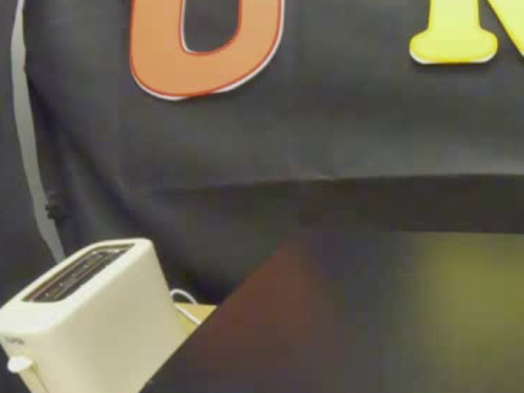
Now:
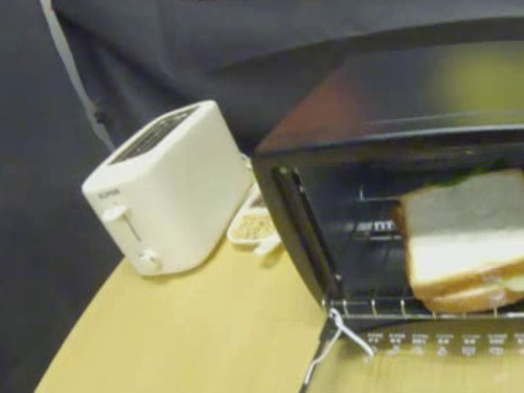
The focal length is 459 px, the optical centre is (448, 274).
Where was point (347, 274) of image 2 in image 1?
out of view
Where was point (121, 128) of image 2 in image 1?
[69, 231]
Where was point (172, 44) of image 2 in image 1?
[128, 149]
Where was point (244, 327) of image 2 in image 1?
out of view
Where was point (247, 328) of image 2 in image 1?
out of view
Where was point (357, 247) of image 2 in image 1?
out of view
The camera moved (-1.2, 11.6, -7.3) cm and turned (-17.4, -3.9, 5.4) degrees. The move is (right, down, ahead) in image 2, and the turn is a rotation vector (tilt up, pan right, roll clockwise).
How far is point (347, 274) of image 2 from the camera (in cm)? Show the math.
Same point in image 1: out of view, so can't triangulate
Estimated depth ≈ 37.0 cm
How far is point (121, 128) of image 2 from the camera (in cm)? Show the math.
Same point in image 1: (69, 231)
Lens distortion: too large to triangulate
Estimated depth ≈ 71.0 cm
